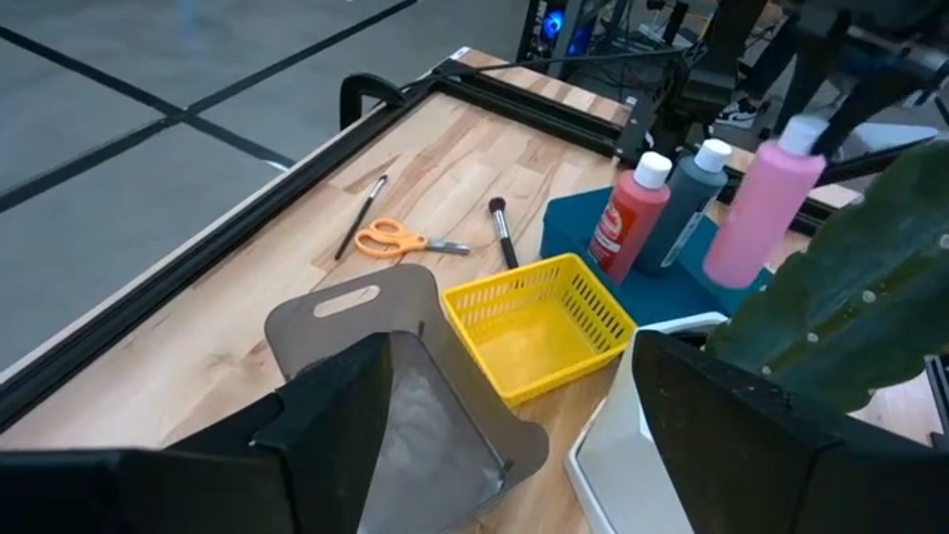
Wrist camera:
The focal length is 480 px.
Measured from the camera, the closer of the white cap near (805, 126) and the yellow basket is the white cap.
Measured from the camera, the closer of the grey white-capped bottle near (697, 183) and the pink bottle near (786, 169) is the pink bottle.
The overall length of the pink bottle near (786, 169) works out to 16.8 centimetres.
Between the yellow basket near (541, 324) and the grey white-capped bottle near (697, 183), the distance is 20.8 centimetres.
For the pink bottle near (786, 169), the width is 4.9 centimetres.
